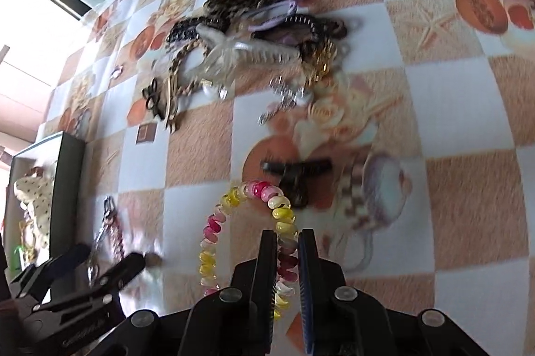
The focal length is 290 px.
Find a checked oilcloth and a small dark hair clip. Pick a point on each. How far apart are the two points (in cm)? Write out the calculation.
Checked oilcloth: pixel (456, 92), depth ~ 15.6 cm
Small dark hair clip: pixel (297, 176), depth ~ 16.5 cm
Offset in the image plane ~ 11.5 cm
Depth offset = 16.5 - 15.6 = 0.9 cm
Distance = sqrt(offset in the image plane**2 + depth offset**2) = sqrt(11.5**2 + 0.9**2) = 11.5 cm
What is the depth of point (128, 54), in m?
0.30
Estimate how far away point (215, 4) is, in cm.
18.8
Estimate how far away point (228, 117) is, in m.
0.21
